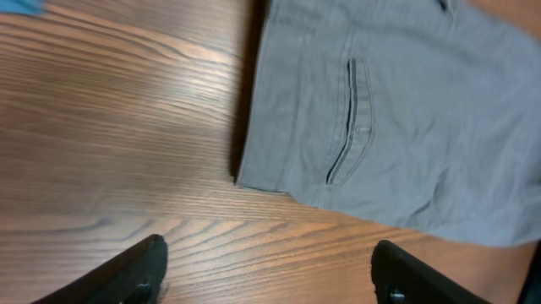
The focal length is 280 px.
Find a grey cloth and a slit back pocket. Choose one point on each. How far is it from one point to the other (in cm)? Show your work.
Grey cloth: at (395, 130), depth ~ 33.4 cm
Slit back pocket: at (359, 106), depth ~ 30.8 cm
Offset across the image ~ 5.7 cm
Depth offset = 33.4 - 30.8 = 2.6 cm
Total distance = sqrt(offset across the image**2 + depth offset**2) = sqrt(5.7**2 + 2.6**2) = 6.3 cm
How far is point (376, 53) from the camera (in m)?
0.30
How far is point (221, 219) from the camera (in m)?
0.28
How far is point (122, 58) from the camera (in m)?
0.22
